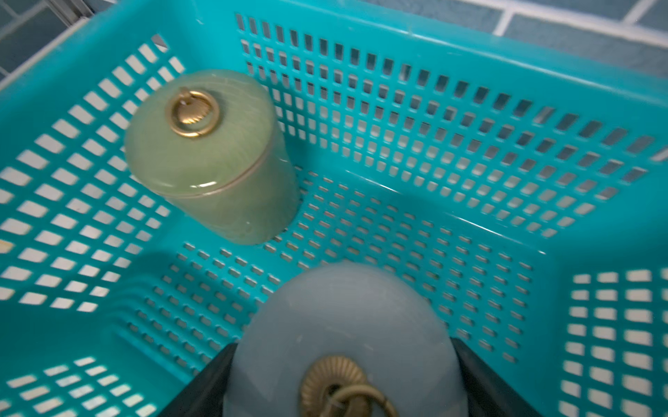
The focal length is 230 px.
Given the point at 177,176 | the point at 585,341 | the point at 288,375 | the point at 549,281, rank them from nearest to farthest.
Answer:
the point at 288,375, the point at 177,176, the point at 585,341, the point at 549,281

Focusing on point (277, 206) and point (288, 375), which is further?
point (277, 206)

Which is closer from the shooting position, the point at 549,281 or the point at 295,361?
the point at 295,361

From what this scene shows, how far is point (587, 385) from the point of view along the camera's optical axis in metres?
0.130

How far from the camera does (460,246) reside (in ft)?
0.614

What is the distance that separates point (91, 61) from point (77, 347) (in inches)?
6.49

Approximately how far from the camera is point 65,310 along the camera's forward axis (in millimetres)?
150

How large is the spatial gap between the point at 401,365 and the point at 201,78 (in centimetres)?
15.9

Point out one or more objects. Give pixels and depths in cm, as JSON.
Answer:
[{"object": "green tea canister", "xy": [209, 159], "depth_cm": 11.3}, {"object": "grey-blue tea canister", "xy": [343, 325], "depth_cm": 7.2}]

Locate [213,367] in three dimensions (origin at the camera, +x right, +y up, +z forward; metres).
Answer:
(-0.039, -0.045, 0.073)

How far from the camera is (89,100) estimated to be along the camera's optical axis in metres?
0.134

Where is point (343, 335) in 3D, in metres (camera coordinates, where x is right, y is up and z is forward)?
(0.002, -0.034, 0.071)

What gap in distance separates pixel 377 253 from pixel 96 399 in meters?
0.194

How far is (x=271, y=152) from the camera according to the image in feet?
0.430

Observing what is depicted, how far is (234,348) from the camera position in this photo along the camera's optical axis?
0.081 meters

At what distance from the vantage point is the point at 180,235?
0.636 ft

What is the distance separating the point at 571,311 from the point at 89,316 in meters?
0.329

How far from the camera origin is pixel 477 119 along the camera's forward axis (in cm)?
13.7
